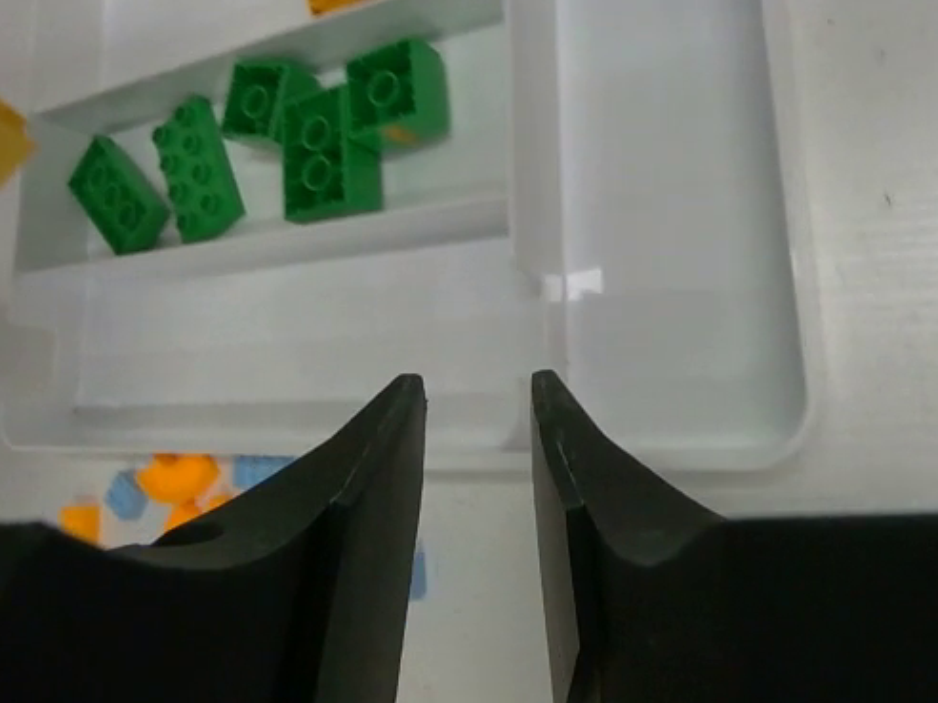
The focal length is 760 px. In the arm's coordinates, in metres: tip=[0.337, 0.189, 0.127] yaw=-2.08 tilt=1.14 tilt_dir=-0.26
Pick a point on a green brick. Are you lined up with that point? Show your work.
Green brick: pixel (197, 170)
Going straight down, the gripper lands at: (640, 409)
Gap right in the picture ≈ -0.189 m
Gap up in the picture ≈ 0.109 m
Picture right, in the arm's axes = (cos(yaw), sin(yaw)) = (cos(-2.08), sin(-2.08)) = (-0.487, -0.873)
Picture up, in the arm's axes = (-sin(yaw), cos(yaw)) = (0.873, -0.487)
Move = gap right × picture right + gap up × picture up = -0.189 × (-0.487, -0.873) + 0.109 × (0.873, -0.487) = (0.187, 0.112) m
New position = tip + move = (0.337, 0.189) + (0.187, 0.112) = (0.524, 0.301) m
Length of the move = √(0.187² + 0.112²) = 0.218 m
Lined up (within 0.02 m)? 0.218 ≥ 0.02, so no
